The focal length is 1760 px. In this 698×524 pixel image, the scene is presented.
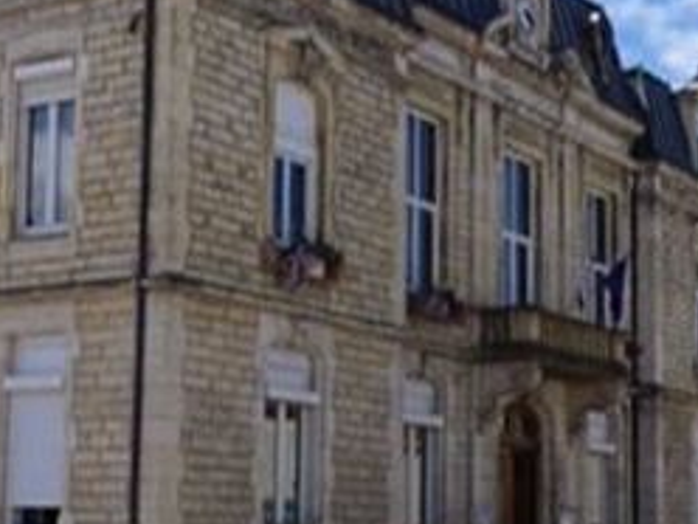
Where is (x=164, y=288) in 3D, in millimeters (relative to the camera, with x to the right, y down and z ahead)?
(-2018, 293, 19206)

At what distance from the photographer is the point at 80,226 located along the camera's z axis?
20.1m

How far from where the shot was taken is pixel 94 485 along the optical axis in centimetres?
1935

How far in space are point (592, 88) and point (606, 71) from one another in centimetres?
169

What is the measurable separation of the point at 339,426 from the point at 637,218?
1180 cm

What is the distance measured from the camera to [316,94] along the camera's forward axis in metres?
22.2

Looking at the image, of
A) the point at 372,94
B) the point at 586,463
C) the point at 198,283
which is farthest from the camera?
the point at 586,463

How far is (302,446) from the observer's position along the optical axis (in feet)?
71.0

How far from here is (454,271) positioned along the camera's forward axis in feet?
82.3

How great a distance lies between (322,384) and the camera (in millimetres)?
21781

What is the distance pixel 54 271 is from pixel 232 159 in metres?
2.43

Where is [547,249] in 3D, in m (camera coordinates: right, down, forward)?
(3.14, -0.20, 27.87)

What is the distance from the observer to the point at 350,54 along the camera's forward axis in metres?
22.9

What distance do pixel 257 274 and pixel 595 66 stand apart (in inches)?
468

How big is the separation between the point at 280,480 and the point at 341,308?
240 centimetres

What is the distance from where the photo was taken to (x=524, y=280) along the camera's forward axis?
27668 millimetres

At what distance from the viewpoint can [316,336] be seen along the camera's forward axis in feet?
71.3

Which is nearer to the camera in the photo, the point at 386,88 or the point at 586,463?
the point at 386,88

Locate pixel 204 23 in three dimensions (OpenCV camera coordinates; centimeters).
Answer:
(-166, -272, 2015)

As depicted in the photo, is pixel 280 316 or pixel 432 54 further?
pixel 432 54

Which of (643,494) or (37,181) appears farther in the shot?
(643,494)

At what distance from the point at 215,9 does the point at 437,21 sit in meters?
5.35

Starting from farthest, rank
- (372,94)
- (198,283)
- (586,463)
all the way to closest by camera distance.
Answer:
(586,463), (372,94), (198,283)
